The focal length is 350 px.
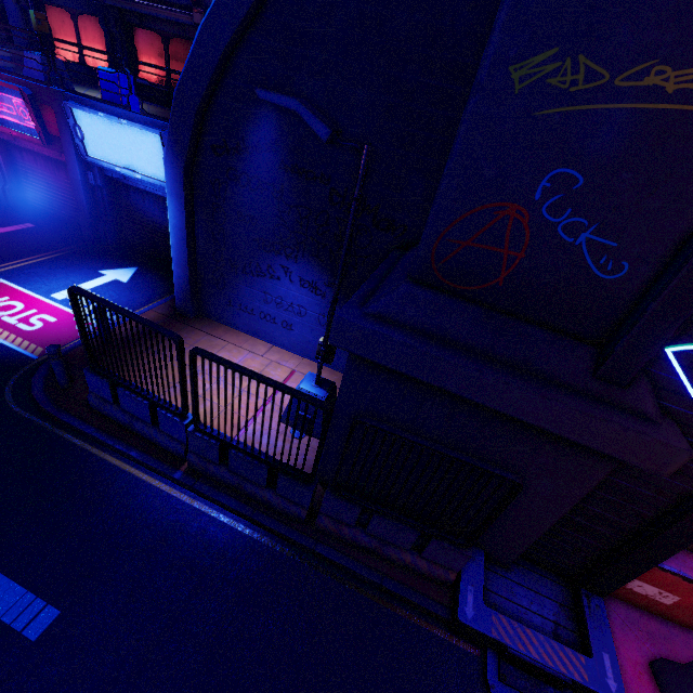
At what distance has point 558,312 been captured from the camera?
4.30 metres

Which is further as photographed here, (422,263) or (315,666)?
(315,666)

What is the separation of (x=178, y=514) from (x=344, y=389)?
3786 mm

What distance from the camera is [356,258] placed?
8047mm

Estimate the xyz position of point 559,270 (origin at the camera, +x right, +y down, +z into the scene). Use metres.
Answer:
(2.50, -0.90, 4.07)

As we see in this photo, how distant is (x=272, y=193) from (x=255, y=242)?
4.38 feet

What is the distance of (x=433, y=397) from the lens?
16.6 feet

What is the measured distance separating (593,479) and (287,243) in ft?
24.6

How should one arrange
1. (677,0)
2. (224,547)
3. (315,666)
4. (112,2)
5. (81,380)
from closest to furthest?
(677,0)
(315,666)
(224,547)
(81,380)
(112,2)

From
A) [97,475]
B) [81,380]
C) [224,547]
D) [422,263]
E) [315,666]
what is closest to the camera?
[422,263]

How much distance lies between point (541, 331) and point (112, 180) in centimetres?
1479

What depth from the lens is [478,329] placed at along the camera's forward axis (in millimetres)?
4535

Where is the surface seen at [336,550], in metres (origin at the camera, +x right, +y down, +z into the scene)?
(-0.18, 3.55, 6.03)

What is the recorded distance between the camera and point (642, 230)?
3.62 m

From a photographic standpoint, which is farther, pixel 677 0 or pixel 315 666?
pixel 315 666

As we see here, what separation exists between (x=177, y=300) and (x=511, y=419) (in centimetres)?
949

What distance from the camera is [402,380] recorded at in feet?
16.7

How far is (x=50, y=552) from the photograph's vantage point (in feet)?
17.5

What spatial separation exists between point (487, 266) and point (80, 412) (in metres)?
8.13

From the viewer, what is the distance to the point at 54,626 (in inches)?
184

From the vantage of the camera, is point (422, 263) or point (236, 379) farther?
point (236, 379)

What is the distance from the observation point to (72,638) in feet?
15.2

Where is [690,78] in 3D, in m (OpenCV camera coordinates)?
(2.98, -2.32, 3.00)
